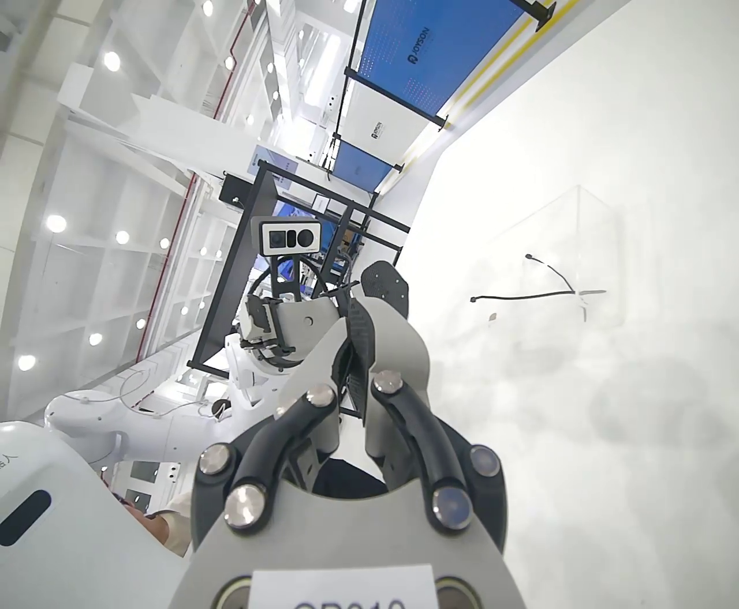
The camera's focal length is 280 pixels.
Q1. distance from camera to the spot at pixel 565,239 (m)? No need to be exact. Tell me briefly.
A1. The depth is 0.24 metres.

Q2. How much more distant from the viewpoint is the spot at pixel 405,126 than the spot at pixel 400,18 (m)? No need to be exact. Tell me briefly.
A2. The spot at pixel 405,126 sits 0.75 metres further back.

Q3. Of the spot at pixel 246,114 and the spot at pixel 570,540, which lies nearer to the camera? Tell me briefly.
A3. The spot at pixel 570,540 is closest.

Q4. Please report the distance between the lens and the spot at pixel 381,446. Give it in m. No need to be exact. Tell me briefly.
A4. I'd say 0.09 metres.

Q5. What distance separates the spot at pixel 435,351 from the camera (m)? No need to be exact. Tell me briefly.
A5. 0.38 metres.

